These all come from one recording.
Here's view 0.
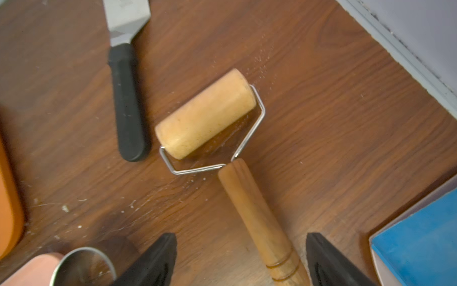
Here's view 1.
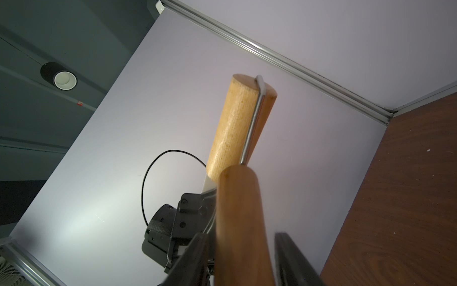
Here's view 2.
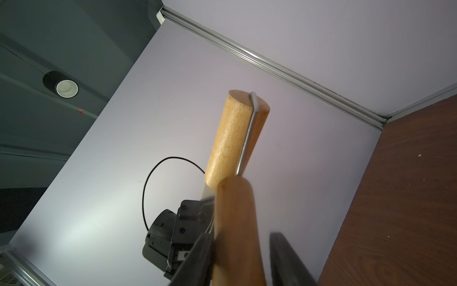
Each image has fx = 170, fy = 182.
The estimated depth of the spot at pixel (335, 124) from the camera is 63.1 cm.
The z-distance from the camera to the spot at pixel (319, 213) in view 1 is 56.3 cm.
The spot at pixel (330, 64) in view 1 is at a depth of 57.2 cm.
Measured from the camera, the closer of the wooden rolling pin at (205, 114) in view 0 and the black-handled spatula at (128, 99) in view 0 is the wooden rolling pin.
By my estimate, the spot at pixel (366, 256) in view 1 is 39.6 cm from the camera.
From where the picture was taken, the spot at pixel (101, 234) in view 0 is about 19.1 cm away.
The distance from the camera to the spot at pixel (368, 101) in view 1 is 60.6 cm.
